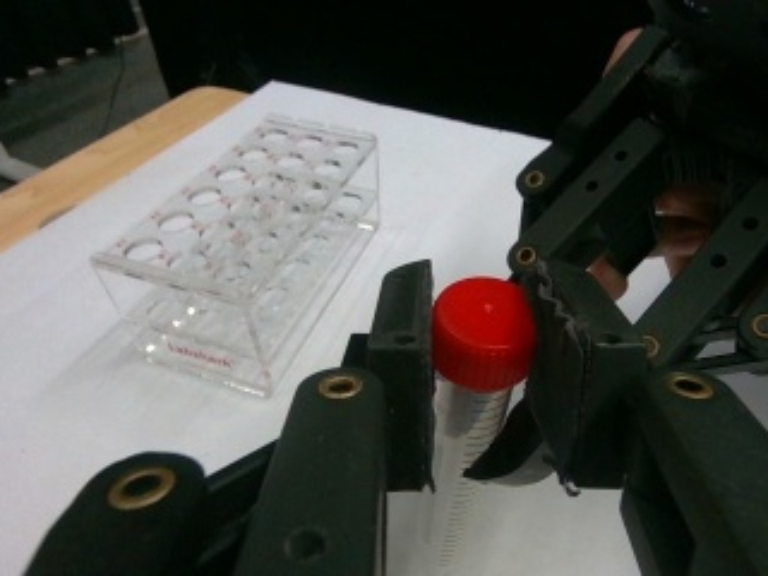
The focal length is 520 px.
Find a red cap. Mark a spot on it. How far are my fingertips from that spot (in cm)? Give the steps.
Where the fingertips would meet: pixel (478, 323), depth ~ 11.4 cm
Red cap: pixel (486, 334), depth ~ 8.3 cm
Forward = object depth - fingertip depth = 8.3 - 11.4 = -3.1 cm
Right of the fingertips ~ -0.1 cm
Down from the fingertips ~ 0.0 cm
Total distance = sqrt(forward**2 + right**2 + down**2) = sqrt((-3.1)**2 + (-0.1)**2 + 0.0**2) = 3.1 cm
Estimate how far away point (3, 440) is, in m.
0.248
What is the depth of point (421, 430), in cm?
7.6
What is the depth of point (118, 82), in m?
1.935
